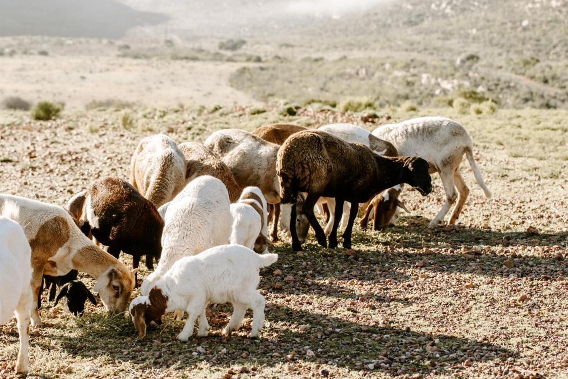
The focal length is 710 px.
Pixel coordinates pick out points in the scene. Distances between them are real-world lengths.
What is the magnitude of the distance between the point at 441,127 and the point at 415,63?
35435 mm

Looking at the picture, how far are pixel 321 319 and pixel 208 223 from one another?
1786 mm

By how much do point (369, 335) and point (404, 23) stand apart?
7398 centimetres

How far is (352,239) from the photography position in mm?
11291

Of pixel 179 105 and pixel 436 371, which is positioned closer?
pixel 436 371

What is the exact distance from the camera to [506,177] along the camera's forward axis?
1481 cm

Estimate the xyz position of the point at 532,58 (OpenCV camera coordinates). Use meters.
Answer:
(15.01, -7.95, 43.90)

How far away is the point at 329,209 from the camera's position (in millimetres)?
12249

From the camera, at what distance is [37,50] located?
72641 millimetres

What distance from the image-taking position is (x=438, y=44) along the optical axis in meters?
61.2

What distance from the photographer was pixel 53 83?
152ft

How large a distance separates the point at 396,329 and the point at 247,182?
182 inches

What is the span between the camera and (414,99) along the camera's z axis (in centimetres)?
3496

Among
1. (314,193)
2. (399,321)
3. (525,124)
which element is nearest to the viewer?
(399,321)

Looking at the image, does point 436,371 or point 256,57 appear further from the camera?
point 256,57

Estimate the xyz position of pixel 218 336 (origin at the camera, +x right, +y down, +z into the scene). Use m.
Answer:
(-0.69, 1.56, 7.48)

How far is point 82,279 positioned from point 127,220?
1334mm

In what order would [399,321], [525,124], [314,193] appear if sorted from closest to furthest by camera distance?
[399,321] → [314,193] → [525,124]

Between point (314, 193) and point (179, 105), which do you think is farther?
point (179, 105)

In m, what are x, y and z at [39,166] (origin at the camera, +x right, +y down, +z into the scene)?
(-5.42, -0.50, 15.48)

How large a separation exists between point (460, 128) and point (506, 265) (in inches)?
136

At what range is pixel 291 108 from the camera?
2226 centimetres

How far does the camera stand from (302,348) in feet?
23.5
